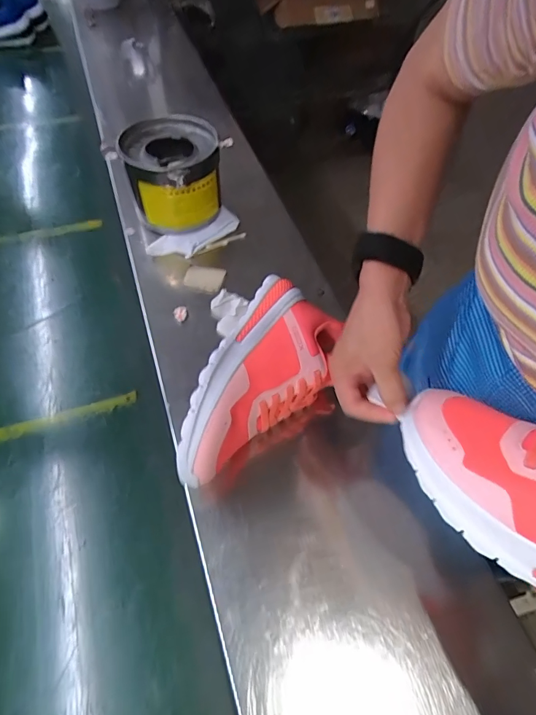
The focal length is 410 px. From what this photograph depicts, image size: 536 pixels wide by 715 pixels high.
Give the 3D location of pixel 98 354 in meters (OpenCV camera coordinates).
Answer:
(-0.224, -0.004, 0.536)

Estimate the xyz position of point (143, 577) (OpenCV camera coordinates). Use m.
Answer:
(-0.126, 0.222, 0.410)

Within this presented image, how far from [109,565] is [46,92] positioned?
1208mm

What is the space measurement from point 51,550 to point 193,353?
26.1 centimetres

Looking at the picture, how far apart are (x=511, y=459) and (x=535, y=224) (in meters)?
0.159

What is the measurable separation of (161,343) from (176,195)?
0.712 ft

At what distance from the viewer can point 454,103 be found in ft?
1.044

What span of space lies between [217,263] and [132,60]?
88.6 centimetres

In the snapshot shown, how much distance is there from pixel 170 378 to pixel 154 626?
0.855ft

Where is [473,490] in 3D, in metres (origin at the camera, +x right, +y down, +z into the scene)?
(0.145, 0.094, 0.285)

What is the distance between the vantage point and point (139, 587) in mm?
405

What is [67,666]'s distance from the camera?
1.199 feet

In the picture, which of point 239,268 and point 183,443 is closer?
point 183,443

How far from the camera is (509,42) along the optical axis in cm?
22.5

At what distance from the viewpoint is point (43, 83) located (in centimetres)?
106.3

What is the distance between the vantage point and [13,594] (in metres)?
0.397

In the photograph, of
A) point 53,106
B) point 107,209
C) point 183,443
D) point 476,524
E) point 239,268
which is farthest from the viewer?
point 53,106

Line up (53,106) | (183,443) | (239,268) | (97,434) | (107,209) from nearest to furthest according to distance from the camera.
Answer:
1. (183,443)
2. (97,434)
3. (239,268)
4. (107,209)
5. (53,106)

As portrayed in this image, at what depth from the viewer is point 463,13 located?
0.880ft

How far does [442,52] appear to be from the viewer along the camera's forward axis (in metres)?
0.295

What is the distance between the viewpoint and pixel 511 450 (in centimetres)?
28.3

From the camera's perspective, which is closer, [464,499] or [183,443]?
[464,499]
